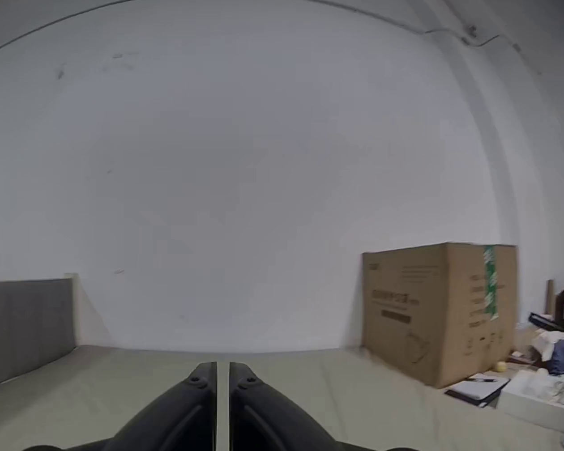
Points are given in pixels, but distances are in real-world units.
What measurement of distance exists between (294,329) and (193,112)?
1.30 meters

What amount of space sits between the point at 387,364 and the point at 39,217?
6.425ft

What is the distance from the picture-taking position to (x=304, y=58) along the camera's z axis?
1546 mm

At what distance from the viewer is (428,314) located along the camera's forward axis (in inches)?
32.05

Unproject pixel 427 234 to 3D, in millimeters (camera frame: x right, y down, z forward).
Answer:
(946, 31, 1502)

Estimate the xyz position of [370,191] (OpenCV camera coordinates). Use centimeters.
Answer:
(51.9, -20.4, 144.7)

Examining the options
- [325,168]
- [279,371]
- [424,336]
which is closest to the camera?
[424,336]

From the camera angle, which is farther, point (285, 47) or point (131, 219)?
point (285, 47)

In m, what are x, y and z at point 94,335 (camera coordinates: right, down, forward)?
(-0.949, 0.560, 0.969)

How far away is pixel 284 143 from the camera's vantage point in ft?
4.52

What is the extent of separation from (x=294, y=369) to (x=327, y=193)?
0.90 m

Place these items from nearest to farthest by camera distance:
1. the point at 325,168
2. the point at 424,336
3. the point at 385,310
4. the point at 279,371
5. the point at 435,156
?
the point at 424,336 < the point at 279,371 < the point at 385,310 < the point at 325,168 < the point at 435,156

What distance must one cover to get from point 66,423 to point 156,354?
0.66 metres

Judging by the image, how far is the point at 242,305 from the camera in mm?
1179

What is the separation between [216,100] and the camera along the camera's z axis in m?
1.34

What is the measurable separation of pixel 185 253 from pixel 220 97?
0.92 meters

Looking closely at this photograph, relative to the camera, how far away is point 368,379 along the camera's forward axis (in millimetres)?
803

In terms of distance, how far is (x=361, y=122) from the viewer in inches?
60.18

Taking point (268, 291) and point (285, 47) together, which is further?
point (285, 47)

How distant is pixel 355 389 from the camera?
2.403 feet

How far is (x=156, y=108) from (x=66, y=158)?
618 millimetres

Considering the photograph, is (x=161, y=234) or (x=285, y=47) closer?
(x=161, y=234)

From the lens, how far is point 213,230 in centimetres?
121.0
